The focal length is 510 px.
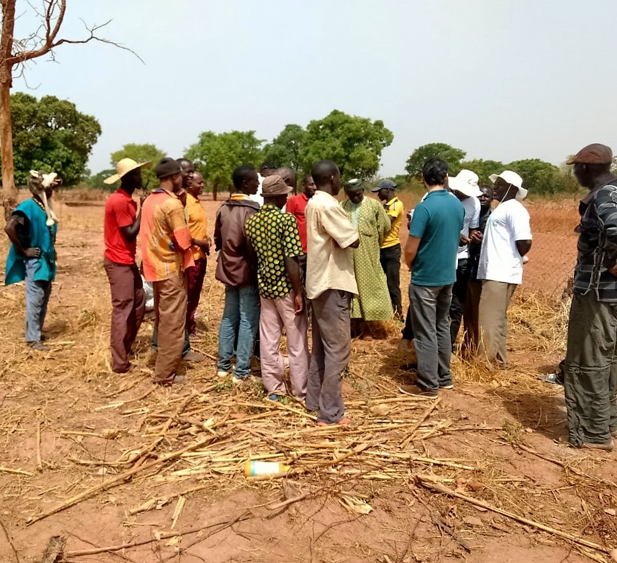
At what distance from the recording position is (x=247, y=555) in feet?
8.71

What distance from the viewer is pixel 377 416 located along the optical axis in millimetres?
4172

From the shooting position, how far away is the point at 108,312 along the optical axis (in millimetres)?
7000

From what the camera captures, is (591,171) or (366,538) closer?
(366,538)

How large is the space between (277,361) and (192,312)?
1.91m

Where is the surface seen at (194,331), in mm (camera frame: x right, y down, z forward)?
(-1396, 616, 6223)

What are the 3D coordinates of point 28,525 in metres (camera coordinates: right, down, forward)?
(-1.60, 1.39, 2.90)

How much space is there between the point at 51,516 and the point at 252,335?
7.13ft

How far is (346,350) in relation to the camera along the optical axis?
3.96 m

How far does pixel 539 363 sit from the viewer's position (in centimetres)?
557

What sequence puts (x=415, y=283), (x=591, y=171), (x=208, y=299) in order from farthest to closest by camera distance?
(x=208, y=299) > (x=415, y=283) > (x=591, y=171)

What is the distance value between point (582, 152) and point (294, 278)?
230 centimetres

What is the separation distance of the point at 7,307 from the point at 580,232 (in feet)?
23.6

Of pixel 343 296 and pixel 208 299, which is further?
pixel 208 299

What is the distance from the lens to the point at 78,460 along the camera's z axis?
3.54 metres

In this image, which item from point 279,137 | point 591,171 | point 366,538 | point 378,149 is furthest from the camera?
point 279,137

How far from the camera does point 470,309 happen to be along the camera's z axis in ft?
18.2

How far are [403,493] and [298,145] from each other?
5687 centimetres

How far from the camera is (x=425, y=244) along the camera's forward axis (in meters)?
4.39

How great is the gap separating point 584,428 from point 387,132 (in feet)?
155

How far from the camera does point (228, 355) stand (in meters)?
4.92

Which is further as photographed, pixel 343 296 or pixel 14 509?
pixel 343 296

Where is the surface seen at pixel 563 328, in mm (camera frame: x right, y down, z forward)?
(3162, 587, 6316)
